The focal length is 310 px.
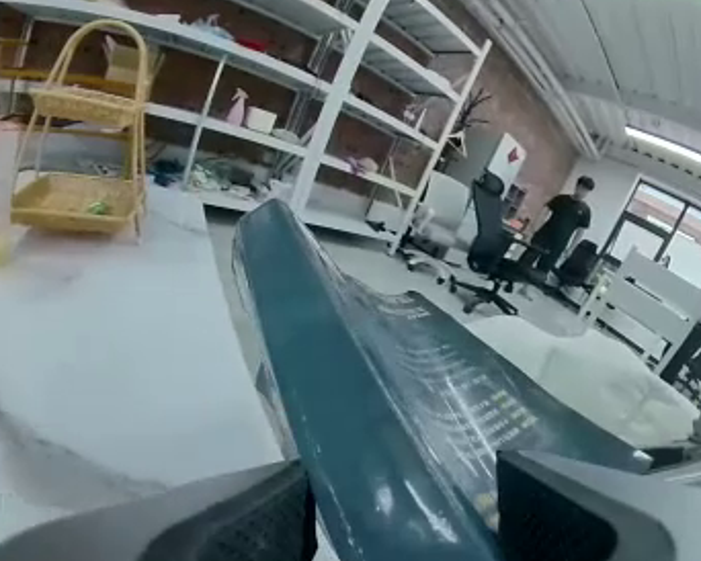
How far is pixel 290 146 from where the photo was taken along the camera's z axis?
6.752 feet

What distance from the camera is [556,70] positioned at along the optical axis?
3040 mm

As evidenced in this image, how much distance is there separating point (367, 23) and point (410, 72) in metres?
0.691

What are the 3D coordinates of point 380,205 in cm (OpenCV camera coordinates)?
(30.2, -79.0, 321.9)

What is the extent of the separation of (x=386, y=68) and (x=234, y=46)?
4.279ft

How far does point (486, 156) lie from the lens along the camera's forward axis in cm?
300.2

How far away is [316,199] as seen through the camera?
299.6 cm

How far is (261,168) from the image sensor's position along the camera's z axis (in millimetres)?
2639

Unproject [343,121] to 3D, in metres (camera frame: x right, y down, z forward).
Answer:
(-0.089, -1.404, 2.619)

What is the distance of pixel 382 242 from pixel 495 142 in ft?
5.345

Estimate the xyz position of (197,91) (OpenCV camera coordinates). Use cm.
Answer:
(-109.8, -133.1, 196.4)

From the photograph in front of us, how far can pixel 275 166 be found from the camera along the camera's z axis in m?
2.663

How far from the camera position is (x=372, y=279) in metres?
2.214

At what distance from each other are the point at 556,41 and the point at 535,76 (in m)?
0.540

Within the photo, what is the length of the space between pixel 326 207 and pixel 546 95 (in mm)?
3173

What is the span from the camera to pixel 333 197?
3.067m

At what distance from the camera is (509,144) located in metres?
2.956
